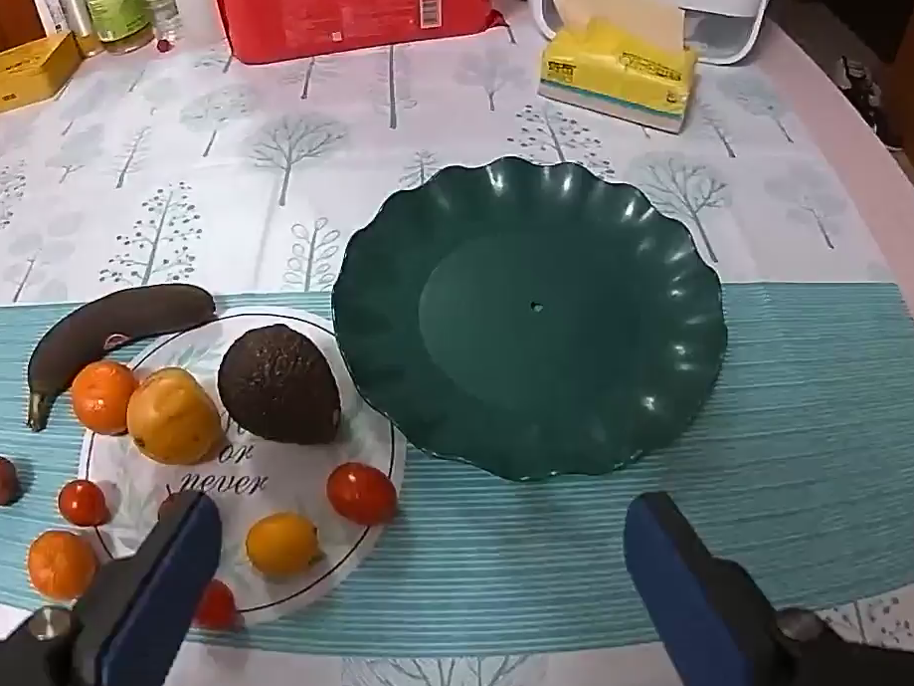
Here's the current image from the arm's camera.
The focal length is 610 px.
**Which is narrower in reality: the avocado or the green plate at (527, 319)?**
avocado

**camera frame: the location of the green plate at (527, 319) relative to the avocado at (278, 386), as left/right, up/down, forward/back distances? Answer in millimetres. Count right and down and forward as positive.**
(138, -36, 65)

